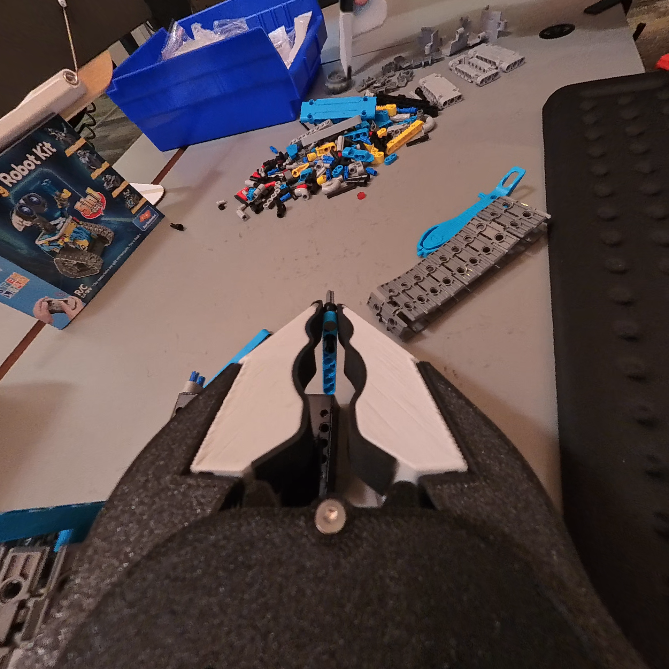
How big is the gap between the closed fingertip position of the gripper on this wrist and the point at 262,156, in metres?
0.342

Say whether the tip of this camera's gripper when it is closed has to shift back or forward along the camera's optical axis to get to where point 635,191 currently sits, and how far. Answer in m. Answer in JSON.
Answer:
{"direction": "forward", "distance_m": 0.030}

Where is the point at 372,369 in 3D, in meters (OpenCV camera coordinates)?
(0.013, 0.011, 0.092)

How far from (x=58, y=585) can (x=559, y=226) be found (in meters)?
0.313

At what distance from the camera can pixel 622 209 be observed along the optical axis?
0.179m

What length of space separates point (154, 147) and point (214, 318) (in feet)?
1.531

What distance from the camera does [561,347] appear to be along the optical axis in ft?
0.527

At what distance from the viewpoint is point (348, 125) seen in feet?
1.029

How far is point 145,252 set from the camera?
0.349m

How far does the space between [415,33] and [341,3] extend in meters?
0.180

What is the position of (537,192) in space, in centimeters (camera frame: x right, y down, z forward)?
(16.5, -11.5, 22.8)

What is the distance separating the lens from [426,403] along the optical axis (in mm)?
80

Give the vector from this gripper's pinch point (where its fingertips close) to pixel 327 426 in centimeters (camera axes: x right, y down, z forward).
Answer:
(-0.4, 6.8, 0.9)

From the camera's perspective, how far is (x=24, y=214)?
27.7 centimetres

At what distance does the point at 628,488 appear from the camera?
0.118 meters

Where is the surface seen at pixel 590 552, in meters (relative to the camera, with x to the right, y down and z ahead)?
(0.106, 0.090, 0.116)

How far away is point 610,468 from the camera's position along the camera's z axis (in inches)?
4.85

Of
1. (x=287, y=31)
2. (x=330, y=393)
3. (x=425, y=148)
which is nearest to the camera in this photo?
(x=330, y=393)

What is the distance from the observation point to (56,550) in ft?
0.343

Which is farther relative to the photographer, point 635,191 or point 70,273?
point 70,273

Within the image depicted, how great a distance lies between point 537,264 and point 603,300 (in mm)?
52

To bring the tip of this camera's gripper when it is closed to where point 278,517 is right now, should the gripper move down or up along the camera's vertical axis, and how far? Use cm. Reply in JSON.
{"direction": "down", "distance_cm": 4.8}

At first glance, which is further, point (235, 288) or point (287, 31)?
point (287, 31)

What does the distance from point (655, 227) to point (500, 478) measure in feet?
0.689

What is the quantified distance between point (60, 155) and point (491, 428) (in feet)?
1.461

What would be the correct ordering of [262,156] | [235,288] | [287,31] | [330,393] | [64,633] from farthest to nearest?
1. [287,31]
2. [262,156]
3. [235,288]
4. [330,393]
5. [64,633]

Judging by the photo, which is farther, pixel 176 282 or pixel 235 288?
pixel 176 282
